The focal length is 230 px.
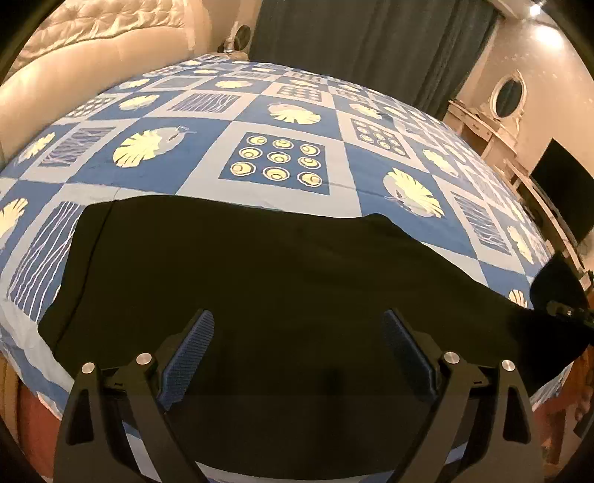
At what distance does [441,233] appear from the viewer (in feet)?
0.988

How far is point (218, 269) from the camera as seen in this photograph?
0.168 m

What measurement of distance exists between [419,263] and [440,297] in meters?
0.043

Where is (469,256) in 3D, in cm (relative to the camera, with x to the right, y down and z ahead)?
(27.6, 1.2, 28.9)

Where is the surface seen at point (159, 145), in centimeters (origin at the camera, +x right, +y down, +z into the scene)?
(-22.6, -16.9, 29.4)

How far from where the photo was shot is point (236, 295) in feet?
0.518

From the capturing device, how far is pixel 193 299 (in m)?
0.140

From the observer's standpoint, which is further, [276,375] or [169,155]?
[169,155]

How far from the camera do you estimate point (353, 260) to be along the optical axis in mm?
201

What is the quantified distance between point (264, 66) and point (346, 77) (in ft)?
5.697

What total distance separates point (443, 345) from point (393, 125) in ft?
2.333

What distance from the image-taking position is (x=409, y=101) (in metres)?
2.275

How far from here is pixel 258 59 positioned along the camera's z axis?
2.024 metres

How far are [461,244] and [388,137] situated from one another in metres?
0.375

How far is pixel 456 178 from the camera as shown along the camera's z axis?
494 millimetres

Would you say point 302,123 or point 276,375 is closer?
point 276,375

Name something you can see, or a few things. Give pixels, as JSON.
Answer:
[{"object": "white dresser", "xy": [494, 130]}, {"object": "black screen", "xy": [564, 186]}]

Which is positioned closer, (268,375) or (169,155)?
(268,375)
